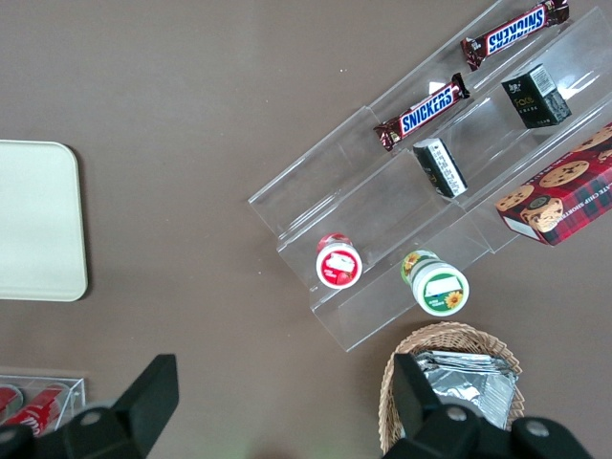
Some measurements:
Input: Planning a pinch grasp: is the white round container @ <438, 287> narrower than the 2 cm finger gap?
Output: No.
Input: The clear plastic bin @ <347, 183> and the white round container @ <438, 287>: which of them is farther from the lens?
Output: clear plastic bin
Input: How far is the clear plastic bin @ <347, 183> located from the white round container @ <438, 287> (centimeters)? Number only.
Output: 26.4
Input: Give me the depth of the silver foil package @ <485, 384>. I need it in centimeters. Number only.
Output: 58.3
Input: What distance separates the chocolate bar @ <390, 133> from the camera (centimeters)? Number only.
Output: 50.7
